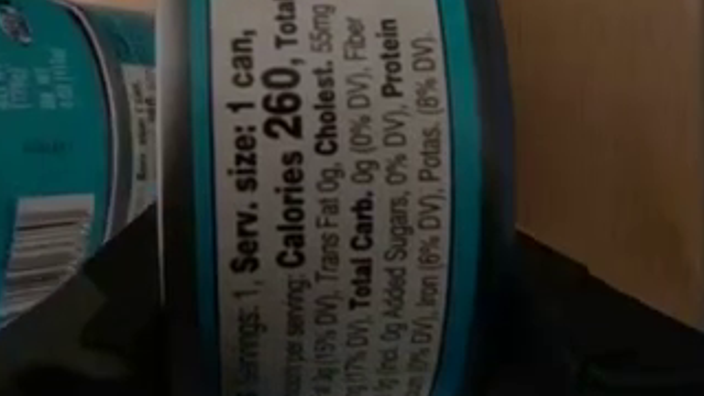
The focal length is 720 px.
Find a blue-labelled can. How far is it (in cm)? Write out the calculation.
Position in the image: (333, 104)
Edge pixels: (159, 145), (511, 139)
Size in pixels = sqrt((511 - 159)**2 + (145 - 139)**2) = 352 px
Physical size ~ 3.5 cm
Depth = focal length * physical size / size in pixels = 720 * 3.5 / 352 = 7.2 cm
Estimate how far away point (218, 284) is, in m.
0.07
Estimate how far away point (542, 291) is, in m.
0.07
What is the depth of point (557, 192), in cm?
11.4
